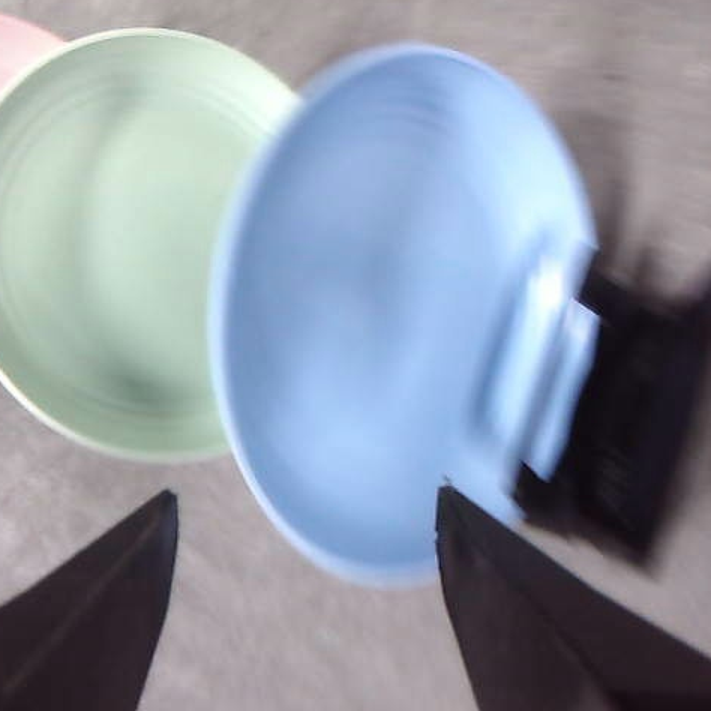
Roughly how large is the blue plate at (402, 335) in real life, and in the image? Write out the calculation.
Real size: about 19.0 cm
Opposite edges: (403, 45), (403, 582)
Size in the image = 582 - 45 = 537 px
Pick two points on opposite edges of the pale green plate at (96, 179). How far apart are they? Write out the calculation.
Real size: about 18.4 cm
Opposite edges: (66, 434), (147, 30)
Size in the image = sqrt((147 - 66)^2 + (434 - 30)^2) = 412 px
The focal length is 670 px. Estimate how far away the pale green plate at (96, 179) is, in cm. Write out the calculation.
Distance = focal length * real size / size in the image = 670 * 18.4 / 412 = 29.9 cm
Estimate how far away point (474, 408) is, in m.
0.299
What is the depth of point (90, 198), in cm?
31.9
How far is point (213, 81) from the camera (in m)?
0.330
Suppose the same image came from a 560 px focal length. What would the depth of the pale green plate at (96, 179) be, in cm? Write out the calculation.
Distance = focal length * real size / size in the image = 560 * 18.4 / 412 = 25.0 cm
